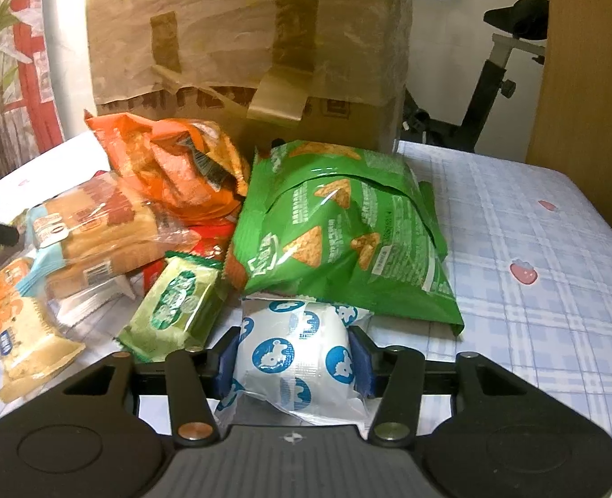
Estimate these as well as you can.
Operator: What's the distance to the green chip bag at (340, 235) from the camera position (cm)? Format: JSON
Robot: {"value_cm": 15.0}
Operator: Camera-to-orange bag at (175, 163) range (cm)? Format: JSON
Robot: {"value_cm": 17.1}
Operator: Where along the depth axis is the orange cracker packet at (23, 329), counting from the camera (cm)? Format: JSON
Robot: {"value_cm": 12.7}
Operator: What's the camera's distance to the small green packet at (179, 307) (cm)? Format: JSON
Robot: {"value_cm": 16.0}
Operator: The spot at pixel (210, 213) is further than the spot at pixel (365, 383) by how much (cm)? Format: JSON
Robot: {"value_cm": 10.5}
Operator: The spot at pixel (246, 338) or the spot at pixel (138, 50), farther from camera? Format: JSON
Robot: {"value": "spot at pixel (138, 50)"}
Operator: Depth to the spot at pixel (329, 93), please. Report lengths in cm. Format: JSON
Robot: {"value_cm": 19.6}
